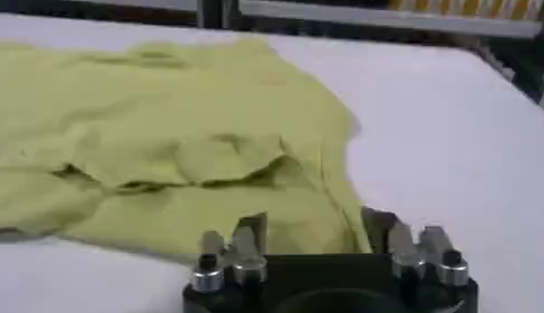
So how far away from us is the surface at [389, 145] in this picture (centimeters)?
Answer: 33.9 centimeters
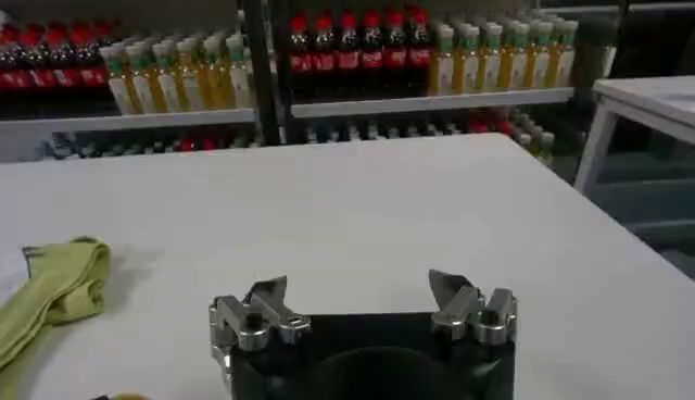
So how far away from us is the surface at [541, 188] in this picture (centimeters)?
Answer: 48.5 centimeters
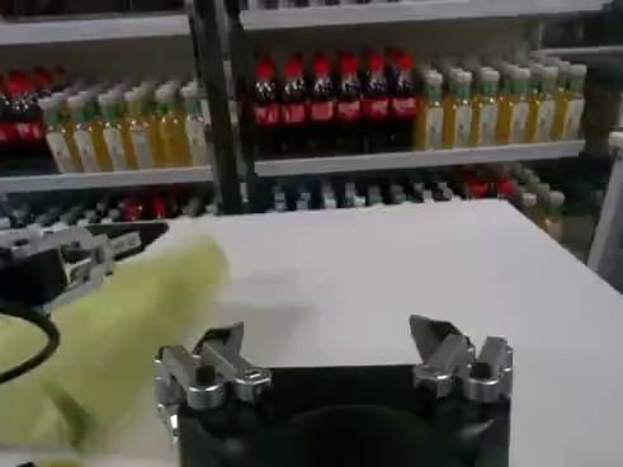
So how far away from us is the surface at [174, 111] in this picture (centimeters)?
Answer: 111.1 centimeters
